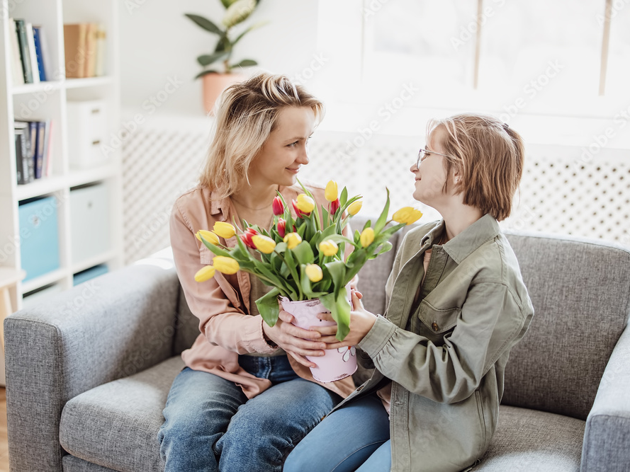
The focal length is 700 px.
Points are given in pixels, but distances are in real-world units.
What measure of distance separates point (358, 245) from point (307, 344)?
0.24m

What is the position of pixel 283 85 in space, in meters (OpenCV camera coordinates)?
(-0.08, -0.39, 1.80)

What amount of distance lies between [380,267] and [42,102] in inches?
71.9

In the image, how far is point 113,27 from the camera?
331 centimetres

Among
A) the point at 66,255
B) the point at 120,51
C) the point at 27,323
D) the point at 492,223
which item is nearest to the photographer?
the point at 492,223

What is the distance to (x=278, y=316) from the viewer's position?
1.49 m

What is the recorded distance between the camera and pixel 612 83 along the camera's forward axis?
11.5 feet

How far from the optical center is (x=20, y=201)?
3080 mm

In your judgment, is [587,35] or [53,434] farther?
[587,35]

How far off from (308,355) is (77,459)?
802 millimetres

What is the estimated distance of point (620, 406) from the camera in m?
1.40

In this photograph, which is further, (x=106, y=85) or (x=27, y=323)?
(x=106, y=85)

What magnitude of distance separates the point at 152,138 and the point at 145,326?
1786mm

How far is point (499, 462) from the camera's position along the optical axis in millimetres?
1557

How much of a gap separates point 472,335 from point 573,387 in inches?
24.5

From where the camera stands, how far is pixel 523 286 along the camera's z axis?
4.83 feet

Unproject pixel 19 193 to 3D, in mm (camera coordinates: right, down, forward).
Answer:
(-1195, -172, 2841)

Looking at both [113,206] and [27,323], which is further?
[113,206]

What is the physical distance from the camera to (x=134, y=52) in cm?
382

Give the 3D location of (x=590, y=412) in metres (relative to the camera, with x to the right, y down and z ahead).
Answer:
(0.56, 0.36, 1.41)

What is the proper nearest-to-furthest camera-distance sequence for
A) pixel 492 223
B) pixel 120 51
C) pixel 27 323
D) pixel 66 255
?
pixel 492 223 < pixel 27 323 < pixel 66 255 < pixel 120 51

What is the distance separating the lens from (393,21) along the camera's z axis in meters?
3.70

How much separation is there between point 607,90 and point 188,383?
8.92 feet
